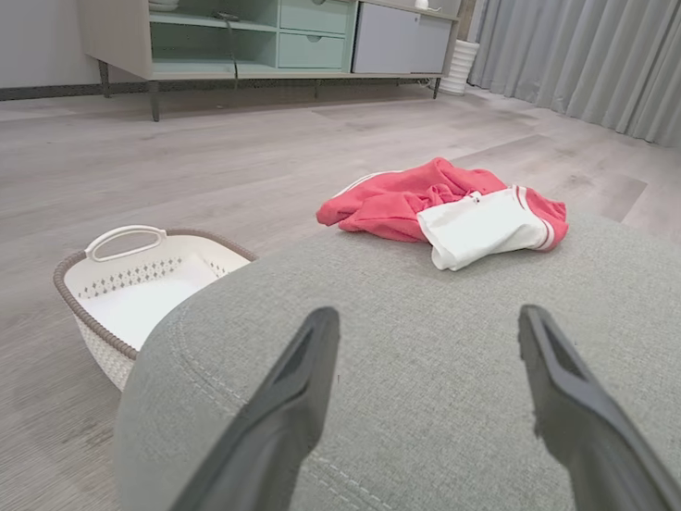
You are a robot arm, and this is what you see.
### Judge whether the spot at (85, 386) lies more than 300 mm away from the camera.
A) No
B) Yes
B) Yes

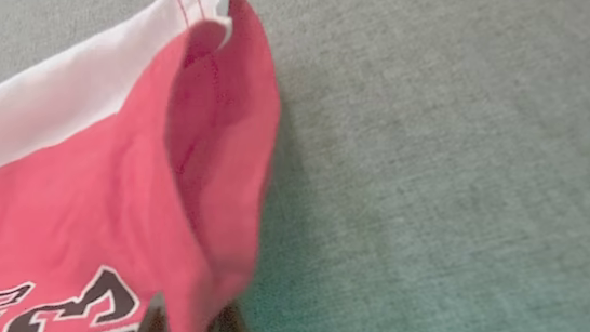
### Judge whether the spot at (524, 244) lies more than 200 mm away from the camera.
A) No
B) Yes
A) No

